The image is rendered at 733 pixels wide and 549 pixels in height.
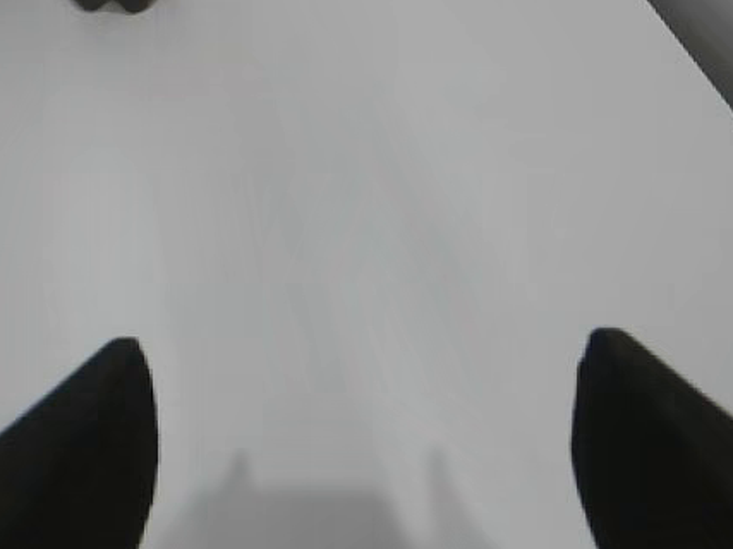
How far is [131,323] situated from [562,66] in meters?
0.205

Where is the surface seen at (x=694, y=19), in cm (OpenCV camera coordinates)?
(15.4, -11.9, 38.9)

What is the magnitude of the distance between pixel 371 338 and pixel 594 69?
15.8 cm

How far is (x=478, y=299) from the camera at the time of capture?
0.296 metres

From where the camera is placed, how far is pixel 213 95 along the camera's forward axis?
13.87 inches

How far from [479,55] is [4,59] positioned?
0.680 ft

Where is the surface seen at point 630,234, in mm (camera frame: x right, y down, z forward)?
(97, -15, 308)

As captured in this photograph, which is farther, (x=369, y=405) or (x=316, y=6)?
(x=316, y=6)

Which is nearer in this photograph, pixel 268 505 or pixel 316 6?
pixel 268 505

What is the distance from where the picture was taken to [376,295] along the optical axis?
29.8 cm

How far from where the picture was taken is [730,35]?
14.48 inches

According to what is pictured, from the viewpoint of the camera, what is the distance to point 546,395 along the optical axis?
0.276m

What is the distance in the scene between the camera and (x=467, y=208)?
0.317m

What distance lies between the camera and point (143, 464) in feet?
0.385

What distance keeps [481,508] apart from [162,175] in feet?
0.570

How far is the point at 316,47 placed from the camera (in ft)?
1.199

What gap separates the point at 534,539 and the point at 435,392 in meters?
0.054

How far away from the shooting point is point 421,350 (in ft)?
0.939

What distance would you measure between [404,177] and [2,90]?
0.580 ft

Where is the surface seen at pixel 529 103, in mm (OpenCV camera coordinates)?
(67, -71, 344)
